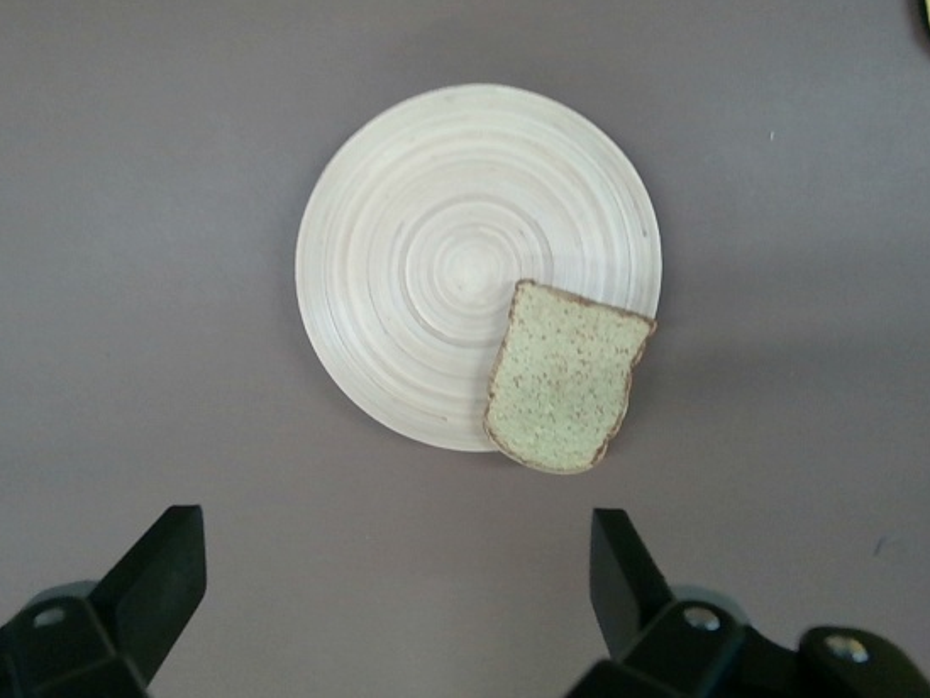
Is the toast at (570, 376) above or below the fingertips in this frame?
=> Above.
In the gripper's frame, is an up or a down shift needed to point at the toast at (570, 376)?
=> Down.
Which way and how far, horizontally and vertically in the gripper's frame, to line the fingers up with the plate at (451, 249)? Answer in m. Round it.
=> Right by 0.02 m, up by 0.07 m.
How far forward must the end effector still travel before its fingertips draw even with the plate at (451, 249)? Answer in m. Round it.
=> 0.42 m.
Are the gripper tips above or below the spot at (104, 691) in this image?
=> Above.
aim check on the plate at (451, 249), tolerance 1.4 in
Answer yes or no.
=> No.
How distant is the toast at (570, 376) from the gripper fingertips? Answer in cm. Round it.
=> 39 cm.
